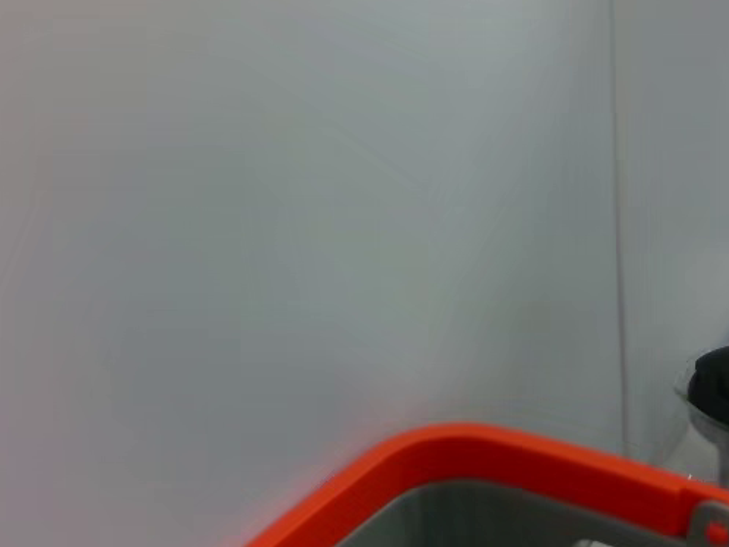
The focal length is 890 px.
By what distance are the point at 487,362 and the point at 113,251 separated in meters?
0.219

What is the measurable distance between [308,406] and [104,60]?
0.154 metres

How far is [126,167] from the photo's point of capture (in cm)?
25.6

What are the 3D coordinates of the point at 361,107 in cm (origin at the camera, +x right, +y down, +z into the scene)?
(-0.1, -6.0, 32.4)

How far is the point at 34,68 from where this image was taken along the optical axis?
0.228m

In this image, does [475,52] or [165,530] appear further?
[475,52]

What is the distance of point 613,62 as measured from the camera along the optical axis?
456mm

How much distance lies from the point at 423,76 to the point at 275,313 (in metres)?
0.109

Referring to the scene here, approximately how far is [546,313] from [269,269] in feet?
0.644

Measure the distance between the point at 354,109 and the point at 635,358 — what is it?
30.9 cm

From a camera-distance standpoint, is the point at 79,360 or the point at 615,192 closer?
the point at 79,360

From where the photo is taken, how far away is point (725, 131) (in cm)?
60.1

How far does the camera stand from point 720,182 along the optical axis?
614 millimetres

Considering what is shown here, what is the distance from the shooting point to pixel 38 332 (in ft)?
0.811

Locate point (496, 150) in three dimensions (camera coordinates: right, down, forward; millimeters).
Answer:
(57, -54, 394)

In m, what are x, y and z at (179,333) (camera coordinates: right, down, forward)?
(-0.059, 0.019, 0.285)

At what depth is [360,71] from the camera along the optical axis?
32.0 cm

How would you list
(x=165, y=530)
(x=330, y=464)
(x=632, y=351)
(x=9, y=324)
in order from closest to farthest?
(x=9, y=324) → (x=165, y=530) → (x=330, y=464) → (x=632, y=351)

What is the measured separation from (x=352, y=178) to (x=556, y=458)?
0.135 metres

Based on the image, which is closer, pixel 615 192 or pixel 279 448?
pixel 279 448

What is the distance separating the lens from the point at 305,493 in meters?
0.351

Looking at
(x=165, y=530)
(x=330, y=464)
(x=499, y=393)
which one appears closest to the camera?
(x=165, y=530)

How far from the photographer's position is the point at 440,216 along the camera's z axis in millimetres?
374
